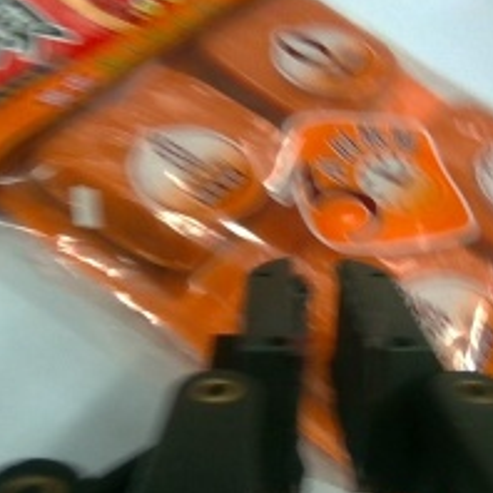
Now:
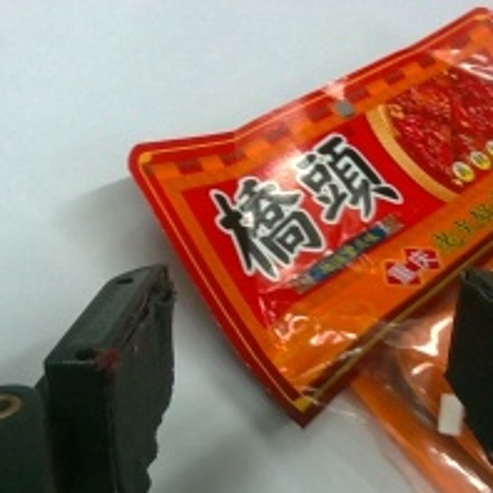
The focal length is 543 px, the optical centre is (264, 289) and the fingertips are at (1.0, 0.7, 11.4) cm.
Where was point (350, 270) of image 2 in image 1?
[4, 105]
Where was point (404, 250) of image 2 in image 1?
[65, 79]
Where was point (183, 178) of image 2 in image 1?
out of view
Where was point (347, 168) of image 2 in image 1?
[2, 13]
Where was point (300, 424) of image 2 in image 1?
out of view
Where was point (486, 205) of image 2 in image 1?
[165, 30]
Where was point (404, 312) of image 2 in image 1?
[51, 128]
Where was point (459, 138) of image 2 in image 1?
out of view
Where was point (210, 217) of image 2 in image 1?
out of view
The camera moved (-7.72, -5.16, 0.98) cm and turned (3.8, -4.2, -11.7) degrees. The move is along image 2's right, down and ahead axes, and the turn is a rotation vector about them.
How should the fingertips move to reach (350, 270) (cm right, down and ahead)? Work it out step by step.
In image 1: (4, 105)
Lens distortion: small
Without the rotation = (4, 105) rotated by (-3.8, 4.2, 11.7) degrees = (93, 107)
Parallax in x = 93 − 350 = -257 px
Pixels from centre = 93 − 264 = -171 px
Depth = (focal length × move right − pixels from centre × move ahead) ÷ parallax = (543 × (-7.72) − (-171) × 0.98) ÷ (-257) = (-4191.96 − (-167.58)) ÷ (-257) = -4024.38 ÷ (-257) = 15.7 cm
Right of the camera = (x − centre x) × depth ÷ focal length = (350 − 264) × 15.7 ÷ 543 = 2.5 cm
Down from the camera = (y − centre y) × depth ÷ focal length = (270 − 289) × 15.7 ÷ 543 = -0.5 cm
From the fingertips = (right, down, depth) − fingertips = (2.5, -0.5, 15.7) − (1.0, 0.7, 11.4) = (1.5, -1.2, 4.3) cm
Between the fingers? no
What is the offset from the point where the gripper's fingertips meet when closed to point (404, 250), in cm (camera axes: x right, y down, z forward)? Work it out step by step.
In image 1: (65, 79)
Lens distortion: small
Without the rotation = (65, 79) rotated by (-3.8, 4.2, 11.7) degrees = (154, 93)
Parallax in x = 154 − 404 = -250 px
Pixels from centre = 154 − 264 = -110 px
Depth = (focal length × move right − pixels from centre × move ahead) ÷ parallax = (543 × (-7.72) − (-110) × 0.98) ÷ (-250) = (-4191.96 − (-107.8)) ÷ (-250) = -4084.16 ÷ (-250) = 16.3 cm
Right of the camera = (x − centre x) × depth ÷ focal length = (404 − 264) × 16.3 ÷ 543 = 4.2 cm
Down from the camera = (y − centre y) × depth ÷ focal length = (250 − 289) × 16.3 ÷ 543 = -1.2 cm
From the fingertips = (right, down, depth) − fingertips = (4.2, -1.2, 16.3) − (1.0, 0.7, 11.4) = (3.2, -1.9, 4.9) cm
Between the fingers? no
